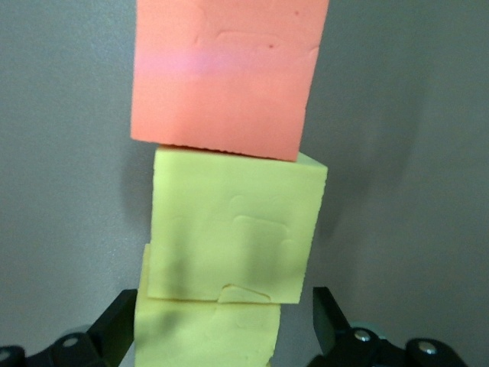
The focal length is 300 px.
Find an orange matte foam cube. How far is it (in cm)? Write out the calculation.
Pixel: (225, 66)
Edges: (133, 72), (311, 80)
Size in pixels = sqrt((311 - 133)**2 + (80 - 72)**2) = 178 px
Physical size ~ 5.9 cm
Distance from the camera = focal length * physical size / size in pixels = 300 * 5.9 / 178 = 9.9 cm
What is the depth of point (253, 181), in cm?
10.9
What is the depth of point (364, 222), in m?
0.184
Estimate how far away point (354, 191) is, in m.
0.177
